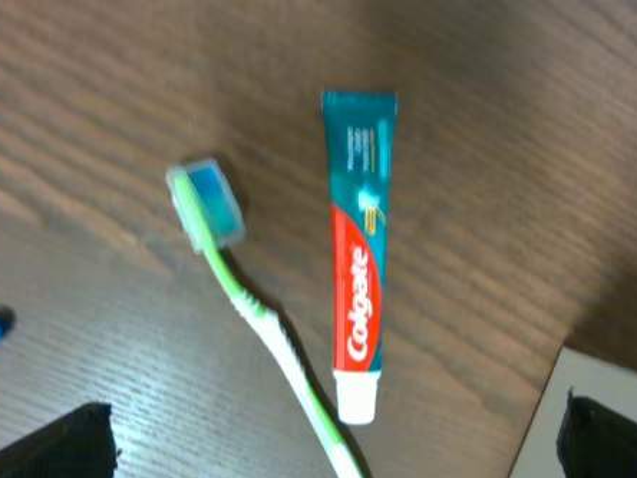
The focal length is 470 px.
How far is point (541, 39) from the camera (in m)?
0.229
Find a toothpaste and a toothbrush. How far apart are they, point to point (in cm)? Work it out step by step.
Toothpaste: at (360, 114), depth: about 20.8 cm
Toothbrush: at (201, 193), depth: about 19.5 cm
Offset across the image: about 7.7 cm
Depth offset = 20.8 - 19.5 = 1.3 cm
Distance = sqrt(offset across the image^2 + depth offset^2) = sqrt(7.7^2 + 1.3^2) = 7.8 cm
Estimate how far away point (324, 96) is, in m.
0.208
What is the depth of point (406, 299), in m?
0.224
